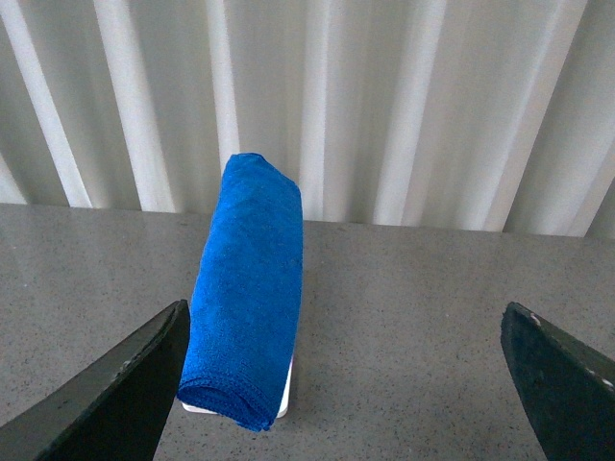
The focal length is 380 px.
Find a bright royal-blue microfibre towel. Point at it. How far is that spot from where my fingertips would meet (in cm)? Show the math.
Where the fingertips would meet: pixel (340, 316), depth ≈ 10.2 cm
Bright royal-blue microfibre towel: pixel (246, 297), depth ≈ 30.4 cm
Forward = object depth - fingertip depth = 30.4 - 10.2 = 20.2 cm
Right of the fingertips ≈ -5.7 cm
Down from the fingertips ≈ 2.7 cm
Distance = √(forward² + right² + down²) = √(20.2² + (-5.7)² + 2.7²) = 21.2 cm
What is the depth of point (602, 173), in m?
0.637
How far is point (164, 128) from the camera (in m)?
0.638
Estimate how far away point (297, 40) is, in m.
0.565
